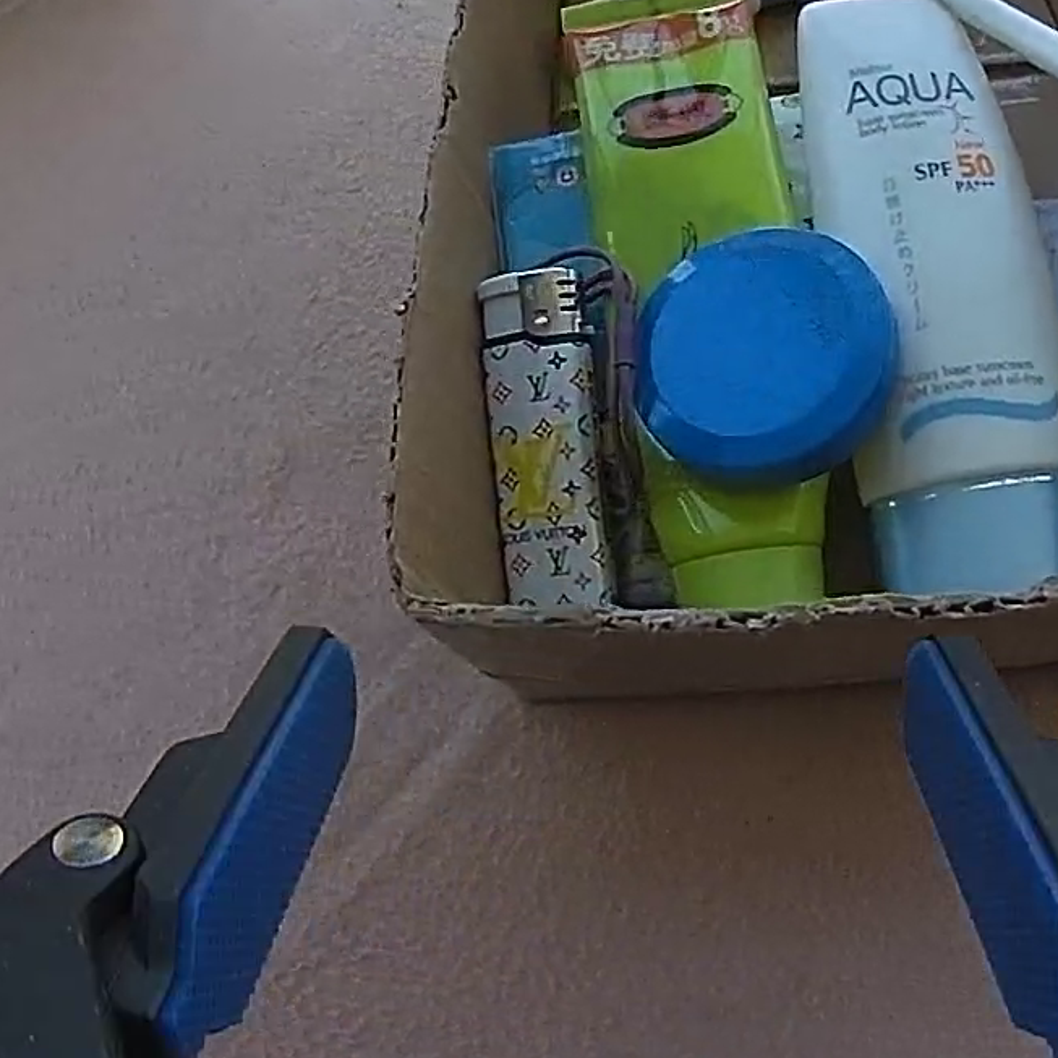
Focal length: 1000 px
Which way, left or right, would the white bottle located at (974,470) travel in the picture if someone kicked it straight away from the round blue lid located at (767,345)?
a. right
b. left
a.
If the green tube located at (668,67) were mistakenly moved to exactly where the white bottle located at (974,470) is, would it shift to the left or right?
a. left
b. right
b.
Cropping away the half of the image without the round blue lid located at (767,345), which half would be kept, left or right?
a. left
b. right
b.
